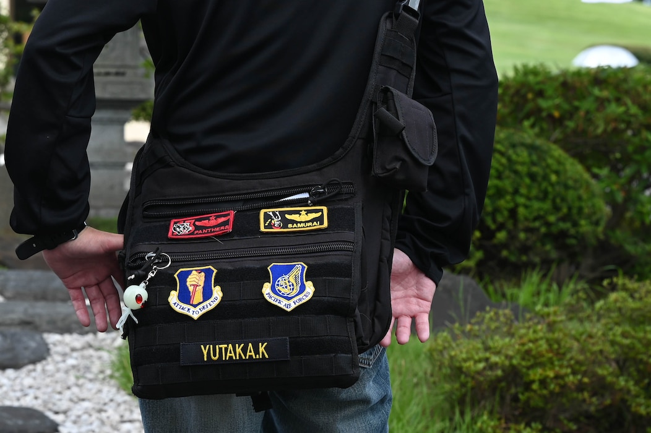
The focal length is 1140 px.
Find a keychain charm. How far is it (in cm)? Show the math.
Location: (140, 289)
Edge pixels: (118, 328), (159, 248)
Span in the image = √((159 - 118)² + (328 - 248)²) = 90 px
Physical span ≈ 11.5 cm
Distance = focal length × physical span / span in the image = 1140 × 11.5 / 90 = 145.7 cm
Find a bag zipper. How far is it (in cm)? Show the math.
Location: (250, 252)
Edge pixels: (129, 260), (353, 245)
Span in the image = √((353 - 129)² + (260 - 245)²) = 225 px
Physical span ≈ 29.0 cm
Distance = focal length × physical span / span in the image = 1140 × 29.0 / 225 = 146.9 cm
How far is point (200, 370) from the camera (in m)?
1.452
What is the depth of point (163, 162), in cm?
153.8
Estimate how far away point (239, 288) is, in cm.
146.0
